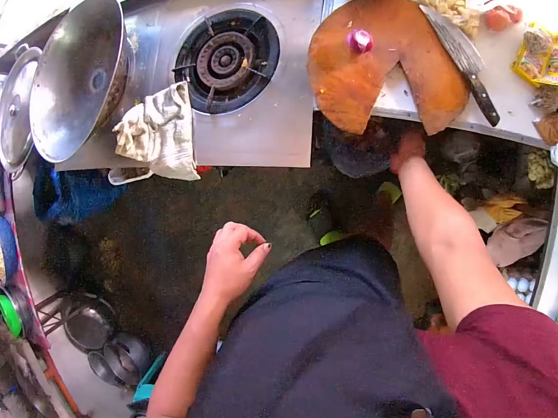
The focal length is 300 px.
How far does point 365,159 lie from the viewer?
1.130 m

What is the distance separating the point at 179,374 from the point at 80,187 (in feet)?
5.479

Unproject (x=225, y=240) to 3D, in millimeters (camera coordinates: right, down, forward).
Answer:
(-92, 53, 504)

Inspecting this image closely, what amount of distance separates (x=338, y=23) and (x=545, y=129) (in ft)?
1.641

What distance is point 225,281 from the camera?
451 mm

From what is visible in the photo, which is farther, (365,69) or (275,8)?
(275,8)

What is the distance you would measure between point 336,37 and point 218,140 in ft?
1.103

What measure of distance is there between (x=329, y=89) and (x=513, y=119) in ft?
1.299

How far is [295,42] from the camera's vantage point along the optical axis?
1.871 feet

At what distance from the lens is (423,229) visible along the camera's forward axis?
1.470 ft

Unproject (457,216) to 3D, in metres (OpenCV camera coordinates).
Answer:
(0.286, 0.011, 0.421)

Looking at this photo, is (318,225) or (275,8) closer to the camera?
(275,8)

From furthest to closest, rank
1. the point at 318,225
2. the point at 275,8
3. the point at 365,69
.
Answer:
the point at 318,225
the point at 275,8
the point at 365,69

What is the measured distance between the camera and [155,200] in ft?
5.167

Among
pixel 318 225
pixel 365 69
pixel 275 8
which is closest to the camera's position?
pixel 365 69

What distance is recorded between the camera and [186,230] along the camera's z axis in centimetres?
154.4

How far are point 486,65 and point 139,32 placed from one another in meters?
0.868

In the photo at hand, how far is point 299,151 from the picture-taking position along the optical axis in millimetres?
612

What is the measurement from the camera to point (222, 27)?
0.609 m

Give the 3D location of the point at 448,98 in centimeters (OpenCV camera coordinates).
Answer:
(32.2, -22.7, 49.3)

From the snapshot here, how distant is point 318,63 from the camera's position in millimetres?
536

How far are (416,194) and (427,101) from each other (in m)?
0.192
